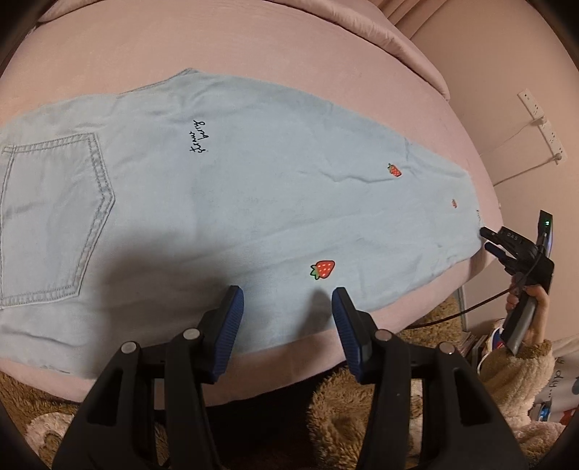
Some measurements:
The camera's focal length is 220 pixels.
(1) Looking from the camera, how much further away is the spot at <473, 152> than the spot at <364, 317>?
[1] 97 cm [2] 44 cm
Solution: 2
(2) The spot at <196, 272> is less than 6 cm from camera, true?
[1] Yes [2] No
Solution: 2
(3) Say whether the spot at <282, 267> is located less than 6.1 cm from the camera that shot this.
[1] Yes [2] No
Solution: 2
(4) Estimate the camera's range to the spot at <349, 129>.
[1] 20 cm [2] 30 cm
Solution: 1
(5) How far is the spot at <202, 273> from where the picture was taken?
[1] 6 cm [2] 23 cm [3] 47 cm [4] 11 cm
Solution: 4
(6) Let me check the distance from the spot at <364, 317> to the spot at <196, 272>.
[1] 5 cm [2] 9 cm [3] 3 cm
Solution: 2
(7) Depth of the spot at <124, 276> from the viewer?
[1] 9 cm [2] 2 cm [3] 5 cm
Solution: 1
